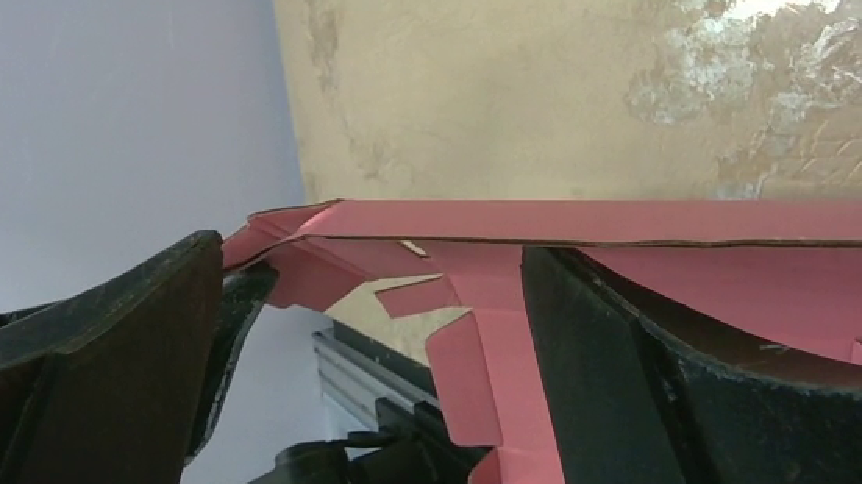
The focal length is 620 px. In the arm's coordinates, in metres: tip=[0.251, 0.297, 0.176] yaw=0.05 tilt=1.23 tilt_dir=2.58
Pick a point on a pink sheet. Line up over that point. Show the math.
Pink sheet: at (745, 263)
Going straight down, the gripper lands at: (455, 229)
Offset right in the picture ≈ 0.020 m
Offset up in the picture ≈ -0.017 m
Picture right, in the arm's axes = (cos(yaw), sin(yaw)) = (cos(0.05), sin(0.05)) = (0.999, 0.050)
Picture up, in the arm's axes = (-sin(yaw), cos(yaw)) = (-0.050, 0.999)
Move = offset right × picture right + offset up × picture up = 0.020 × (0.999, 0.050) + (-0.017) × (-0.050, 0.999) = (0.021, -0.016) m
Target = tip + move = (0.251, 0.297) + (0.021, -0.016) = (0.272, 0.281) m
Distance to move = √(0.021² + (-0.016)²) = 0.026 m
Lined up already (within 0.02 m)? 0.026 ≥ 0.02, so no
